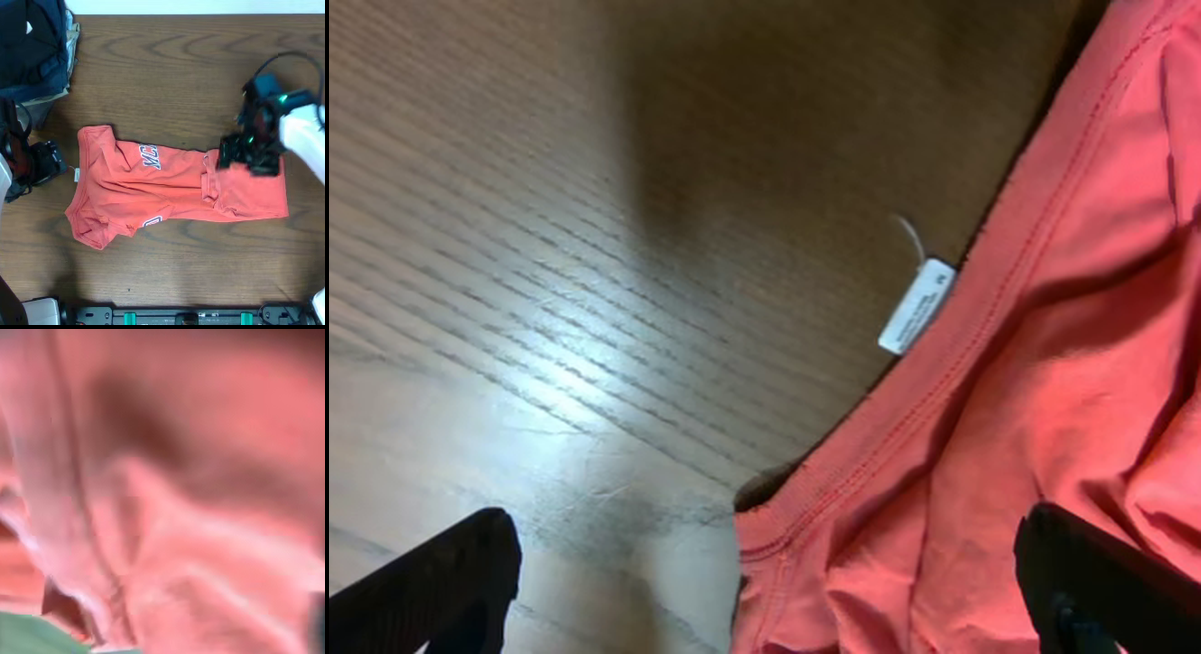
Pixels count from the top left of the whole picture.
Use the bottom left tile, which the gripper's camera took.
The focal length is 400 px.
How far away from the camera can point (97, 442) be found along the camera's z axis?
14.9 cm

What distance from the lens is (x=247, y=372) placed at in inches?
5.08

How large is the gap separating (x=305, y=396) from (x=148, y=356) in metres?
0.053

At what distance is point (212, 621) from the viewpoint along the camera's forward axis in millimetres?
192

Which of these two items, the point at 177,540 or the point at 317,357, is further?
the point at 177,540

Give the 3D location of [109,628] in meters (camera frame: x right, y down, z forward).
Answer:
(-0.027, 0.069, 0.201)

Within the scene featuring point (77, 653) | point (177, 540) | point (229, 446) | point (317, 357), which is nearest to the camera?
point (317, 357)

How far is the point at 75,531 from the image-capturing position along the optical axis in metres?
0.169

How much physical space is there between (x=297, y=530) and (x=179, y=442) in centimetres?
5.5

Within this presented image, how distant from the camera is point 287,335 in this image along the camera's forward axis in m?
0.121

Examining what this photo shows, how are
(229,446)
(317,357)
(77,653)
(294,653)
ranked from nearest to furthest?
(317,357) < (229,446) < (294,653) < (77,653)

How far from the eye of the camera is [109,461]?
15.1 cm

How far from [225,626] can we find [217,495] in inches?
2.96

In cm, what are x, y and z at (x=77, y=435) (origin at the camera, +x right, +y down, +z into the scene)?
(-3.2, -2.1, 14.9)

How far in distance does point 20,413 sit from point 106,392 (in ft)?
0.114

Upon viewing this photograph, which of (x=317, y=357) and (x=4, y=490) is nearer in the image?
(x=317, y=357)

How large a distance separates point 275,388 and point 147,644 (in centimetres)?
14.2

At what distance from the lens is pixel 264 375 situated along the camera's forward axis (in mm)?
129

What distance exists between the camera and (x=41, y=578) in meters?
0.197

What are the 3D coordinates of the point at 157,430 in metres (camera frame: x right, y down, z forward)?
(-0.002, -0.022, 0.145)

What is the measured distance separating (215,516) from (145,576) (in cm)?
4.9

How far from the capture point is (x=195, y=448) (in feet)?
0.481

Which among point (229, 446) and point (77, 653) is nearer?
point (229, 446)
